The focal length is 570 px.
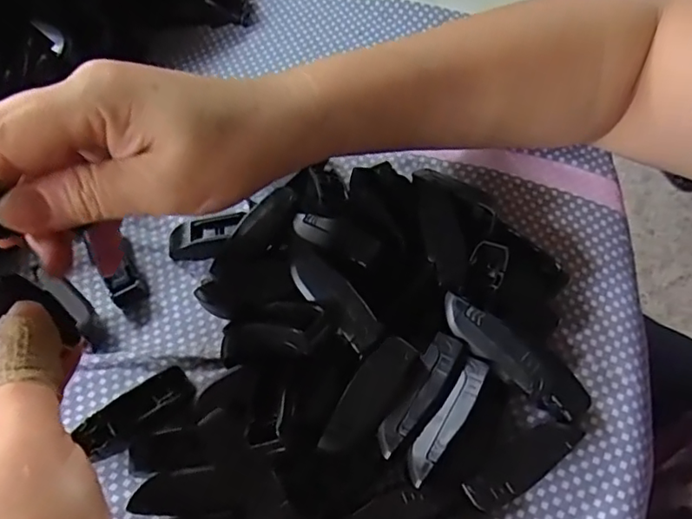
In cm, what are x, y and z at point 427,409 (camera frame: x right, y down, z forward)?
(3.2, 5.9, 22.4)

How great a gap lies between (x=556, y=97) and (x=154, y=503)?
259mm

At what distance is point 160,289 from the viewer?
294 mm

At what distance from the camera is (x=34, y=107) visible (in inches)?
7.15

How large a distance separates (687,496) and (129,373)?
10.92 inches

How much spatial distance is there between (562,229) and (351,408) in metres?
0.151

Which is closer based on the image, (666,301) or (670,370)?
(670,370)

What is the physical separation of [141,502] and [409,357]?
4.92 inches

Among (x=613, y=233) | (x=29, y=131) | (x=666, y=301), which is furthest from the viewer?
(x=666, y=301)

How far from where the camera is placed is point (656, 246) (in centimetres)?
119.8

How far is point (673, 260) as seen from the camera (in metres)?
1.184

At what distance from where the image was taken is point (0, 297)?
20.6cm

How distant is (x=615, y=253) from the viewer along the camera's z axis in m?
0.292

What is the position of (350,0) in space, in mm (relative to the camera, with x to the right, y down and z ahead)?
(3, -178, 394)

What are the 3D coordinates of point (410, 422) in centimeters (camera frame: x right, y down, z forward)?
(2.5, 6.3, 22.3)

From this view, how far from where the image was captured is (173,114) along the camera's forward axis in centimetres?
19.1

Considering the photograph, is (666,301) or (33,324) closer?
(33,324)

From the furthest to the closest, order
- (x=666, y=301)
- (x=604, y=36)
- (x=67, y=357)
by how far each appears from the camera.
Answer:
(x=666, y=301) → (x=604, y=36) → (x=67, y=357)

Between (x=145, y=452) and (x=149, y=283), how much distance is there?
0.089 m

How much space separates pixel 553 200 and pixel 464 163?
0.051m

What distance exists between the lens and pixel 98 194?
0.629ft

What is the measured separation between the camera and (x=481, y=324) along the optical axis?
236mm

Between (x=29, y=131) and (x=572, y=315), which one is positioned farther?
(x=572, y=315)
